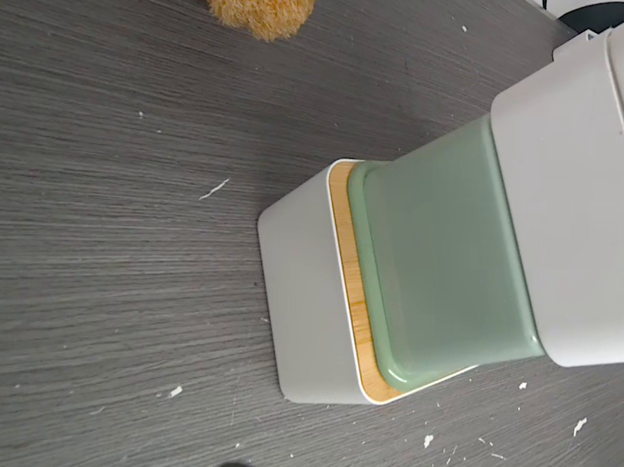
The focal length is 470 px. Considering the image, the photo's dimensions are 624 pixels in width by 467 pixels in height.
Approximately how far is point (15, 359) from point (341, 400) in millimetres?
152

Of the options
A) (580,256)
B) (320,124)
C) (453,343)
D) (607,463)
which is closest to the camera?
(580,256)

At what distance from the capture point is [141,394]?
299mm

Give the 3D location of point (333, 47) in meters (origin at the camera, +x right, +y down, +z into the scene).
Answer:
(0.020, -0.152, 0.423)

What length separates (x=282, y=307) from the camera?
322 millimetres

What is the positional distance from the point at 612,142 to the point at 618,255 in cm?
3.9

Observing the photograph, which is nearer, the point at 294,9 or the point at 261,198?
the point at 294,9

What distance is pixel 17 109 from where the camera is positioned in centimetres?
30.5

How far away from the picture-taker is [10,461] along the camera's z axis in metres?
0.271

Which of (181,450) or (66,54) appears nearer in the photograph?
(181,450)

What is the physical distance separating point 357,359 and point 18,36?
242 mm

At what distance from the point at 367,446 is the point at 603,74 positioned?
293mm

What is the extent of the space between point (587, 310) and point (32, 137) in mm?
290

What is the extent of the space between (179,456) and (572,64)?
0.280 metres

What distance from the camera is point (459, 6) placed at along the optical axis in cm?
54.3

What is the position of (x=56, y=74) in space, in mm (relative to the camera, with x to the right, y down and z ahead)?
(-131, -82, 318)

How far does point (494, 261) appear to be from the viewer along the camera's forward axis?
0.196 meters

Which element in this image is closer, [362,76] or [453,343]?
[453,343]

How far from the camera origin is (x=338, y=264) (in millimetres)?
264

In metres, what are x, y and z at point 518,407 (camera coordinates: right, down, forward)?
(0.202, 0.165, 0.438)

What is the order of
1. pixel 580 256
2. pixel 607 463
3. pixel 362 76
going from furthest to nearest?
pixel 607 463 > pixel 362 76 > pixel 580 256

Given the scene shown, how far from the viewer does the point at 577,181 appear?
161mm

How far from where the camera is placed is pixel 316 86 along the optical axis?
40.5cm
